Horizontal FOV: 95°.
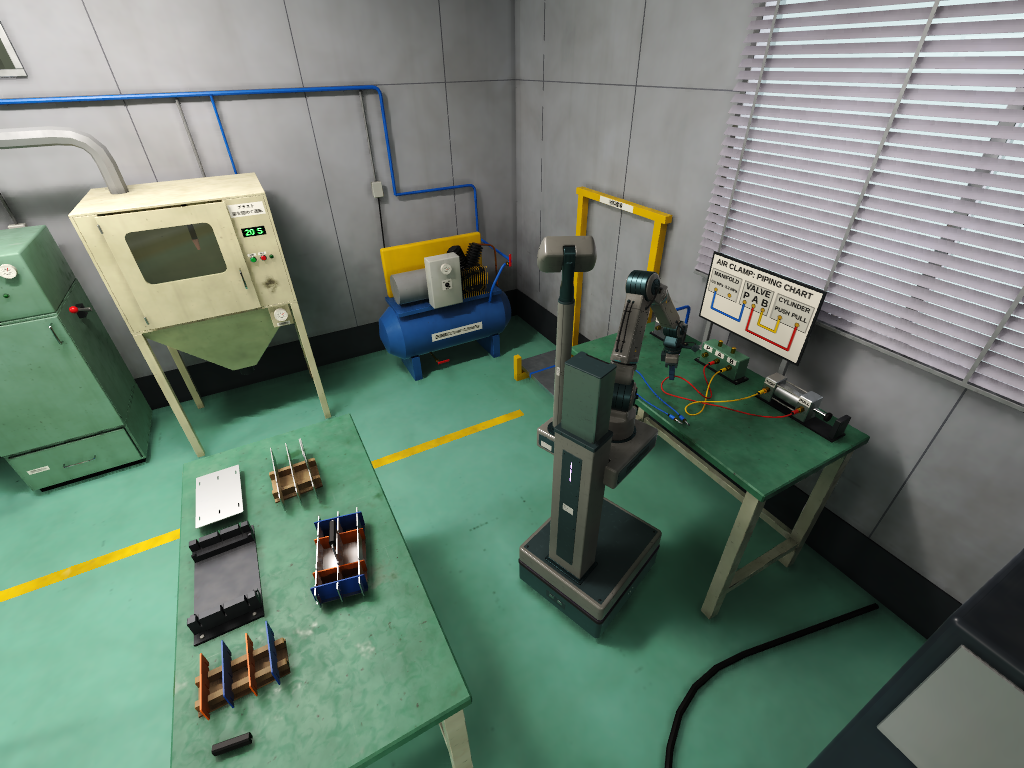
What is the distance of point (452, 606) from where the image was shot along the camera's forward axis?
6.825ft

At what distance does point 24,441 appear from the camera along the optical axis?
2.477 meters

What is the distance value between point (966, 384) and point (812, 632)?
1.134m

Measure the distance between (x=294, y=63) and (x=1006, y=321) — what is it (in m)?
3.481

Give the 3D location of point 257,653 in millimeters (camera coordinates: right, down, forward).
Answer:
(-607, 643, 1124)

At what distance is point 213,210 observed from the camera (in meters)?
2.294

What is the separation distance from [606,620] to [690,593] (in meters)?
0.471

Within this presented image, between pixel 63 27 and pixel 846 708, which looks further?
pixel 63 27

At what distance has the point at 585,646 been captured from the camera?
1.931m

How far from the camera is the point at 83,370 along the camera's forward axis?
2447mm

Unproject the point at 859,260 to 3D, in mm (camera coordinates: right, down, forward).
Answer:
(1268, -451, 1719)

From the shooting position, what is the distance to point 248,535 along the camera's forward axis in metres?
1.394

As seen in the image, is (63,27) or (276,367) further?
(276,367)

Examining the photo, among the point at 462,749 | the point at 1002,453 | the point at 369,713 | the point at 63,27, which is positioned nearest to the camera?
the point at 369,713

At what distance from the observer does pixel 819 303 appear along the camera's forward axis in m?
1.748

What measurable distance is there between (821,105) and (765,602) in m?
1.994

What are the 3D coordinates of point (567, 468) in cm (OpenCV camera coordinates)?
(19.1, 29.0, 161.9)

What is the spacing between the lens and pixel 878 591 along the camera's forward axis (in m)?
2.059

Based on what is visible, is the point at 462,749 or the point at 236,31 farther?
the point at 236,31

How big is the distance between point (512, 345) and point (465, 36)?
2.165m

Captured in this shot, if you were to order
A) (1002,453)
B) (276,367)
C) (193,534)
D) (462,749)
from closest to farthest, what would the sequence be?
(462,749) → (193,534) → (1002,453) → (276,367)

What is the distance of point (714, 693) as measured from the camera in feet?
5.846

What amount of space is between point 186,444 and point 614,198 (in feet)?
10.034
